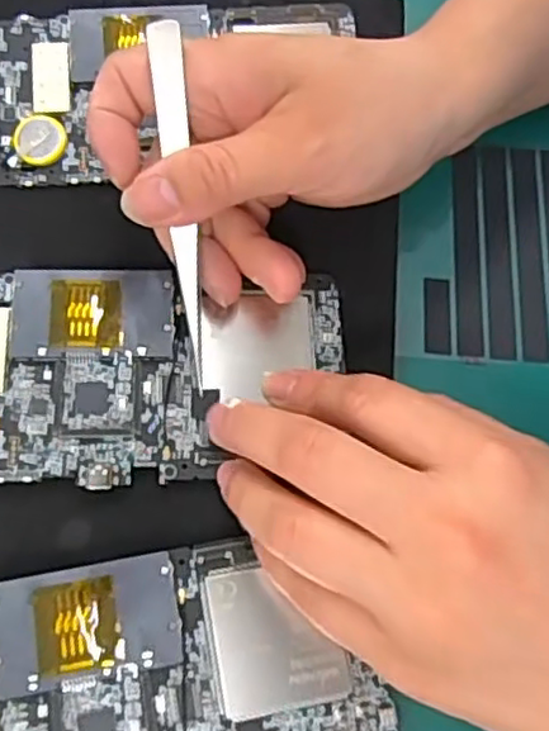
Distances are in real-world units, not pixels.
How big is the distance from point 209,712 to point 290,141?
0.575ft

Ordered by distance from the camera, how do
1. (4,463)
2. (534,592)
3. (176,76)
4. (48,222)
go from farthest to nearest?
(48,222) > (4,463) > (176,76) > (534,592)

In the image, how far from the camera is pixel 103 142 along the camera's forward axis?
0.771 feet

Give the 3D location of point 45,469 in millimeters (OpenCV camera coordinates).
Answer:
(-77, 34, 262)

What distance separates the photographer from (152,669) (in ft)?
0.827

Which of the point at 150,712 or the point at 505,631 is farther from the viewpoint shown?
the point at 150,712

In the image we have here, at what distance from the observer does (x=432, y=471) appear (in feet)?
0.736

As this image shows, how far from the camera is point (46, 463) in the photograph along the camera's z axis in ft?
0.861

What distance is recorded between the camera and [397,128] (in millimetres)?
235

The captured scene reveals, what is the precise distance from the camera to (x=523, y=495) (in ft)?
0.703

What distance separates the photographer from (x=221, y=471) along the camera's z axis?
0.878 ft

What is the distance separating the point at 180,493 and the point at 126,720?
0.220 ft

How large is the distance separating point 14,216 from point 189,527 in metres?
0.133

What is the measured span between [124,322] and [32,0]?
0.150 m

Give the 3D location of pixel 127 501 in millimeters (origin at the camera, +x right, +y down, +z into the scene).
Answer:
(-50, 44, 266)

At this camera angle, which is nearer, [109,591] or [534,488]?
[534,488]

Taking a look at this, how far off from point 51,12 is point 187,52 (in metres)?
0.103

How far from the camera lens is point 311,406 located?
258mm

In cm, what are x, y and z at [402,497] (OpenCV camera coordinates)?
(3.3, 3.3, 21.7)

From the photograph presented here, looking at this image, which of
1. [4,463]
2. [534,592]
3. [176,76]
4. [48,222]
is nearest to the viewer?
[534,592]

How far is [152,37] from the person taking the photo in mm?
231

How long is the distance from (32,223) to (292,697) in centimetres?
18.5

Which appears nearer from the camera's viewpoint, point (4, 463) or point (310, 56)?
point (310, 56)
